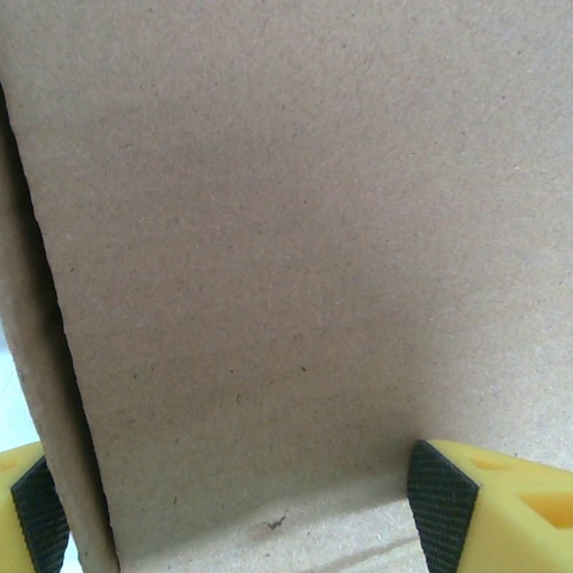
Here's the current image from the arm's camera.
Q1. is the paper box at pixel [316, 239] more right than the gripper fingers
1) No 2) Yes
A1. 2

